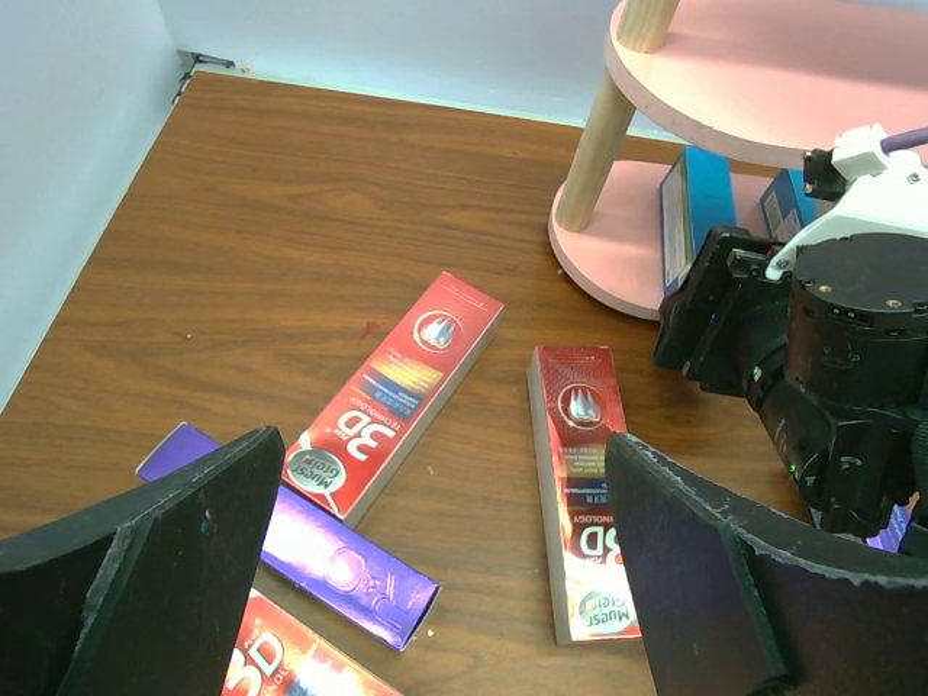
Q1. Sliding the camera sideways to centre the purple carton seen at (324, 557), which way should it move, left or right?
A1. Left

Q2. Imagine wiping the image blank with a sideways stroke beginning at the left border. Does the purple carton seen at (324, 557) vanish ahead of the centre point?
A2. Yes

